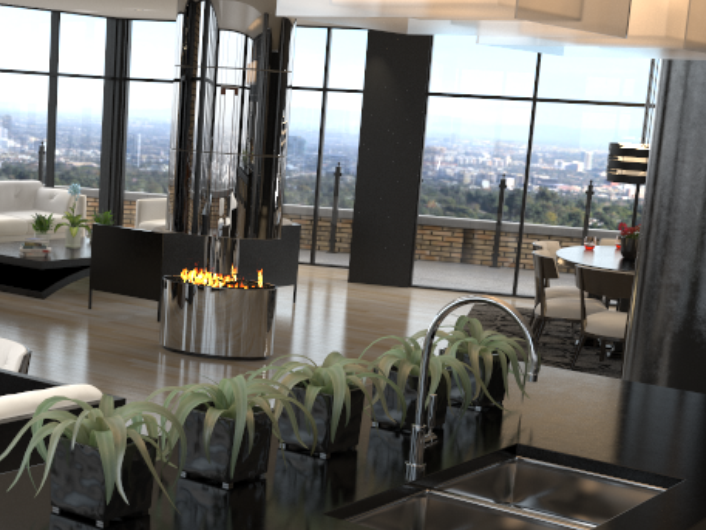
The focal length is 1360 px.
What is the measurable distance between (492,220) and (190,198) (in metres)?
5.47

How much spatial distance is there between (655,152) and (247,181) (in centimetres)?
475

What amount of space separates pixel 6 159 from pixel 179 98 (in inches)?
229

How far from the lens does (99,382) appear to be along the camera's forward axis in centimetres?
878

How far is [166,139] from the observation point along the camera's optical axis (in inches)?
646

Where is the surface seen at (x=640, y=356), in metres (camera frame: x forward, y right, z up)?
(5.41, 1.10, -0.36)

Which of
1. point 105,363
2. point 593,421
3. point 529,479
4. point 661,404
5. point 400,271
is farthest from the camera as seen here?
point 400,271

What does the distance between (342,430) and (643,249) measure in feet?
8.32

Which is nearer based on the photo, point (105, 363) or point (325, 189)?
point (105, 363)

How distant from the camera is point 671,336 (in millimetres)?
5319

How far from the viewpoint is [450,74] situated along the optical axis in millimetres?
14564

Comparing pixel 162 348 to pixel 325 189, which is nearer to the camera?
pixel 162 348

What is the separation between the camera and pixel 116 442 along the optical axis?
2.47 meters

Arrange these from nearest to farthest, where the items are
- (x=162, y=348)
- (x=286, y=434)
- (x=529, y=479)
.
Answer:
(x=286, y=434) → (x=529, y=479) → (x=162, y=348)

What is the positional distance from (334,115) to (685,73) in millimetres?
10901

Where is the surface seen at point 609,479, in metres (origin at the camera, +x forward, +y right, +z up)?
(3.33, 0.61, -0.52)

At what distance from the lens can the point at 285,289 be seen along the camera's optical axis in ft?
45.6

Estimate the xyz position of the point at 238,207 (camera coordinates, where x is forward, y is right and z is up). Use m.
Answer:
(9.75, -0.82, 0.41)

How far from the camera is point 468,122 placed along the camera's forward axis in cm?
1458

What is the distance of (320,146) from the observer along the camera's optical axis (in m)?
16.0

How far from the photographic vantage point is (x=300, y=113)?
16.1m

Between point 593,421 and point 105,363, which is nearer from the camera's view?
point 593,421

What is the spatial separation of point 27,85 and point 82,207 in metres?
1.59
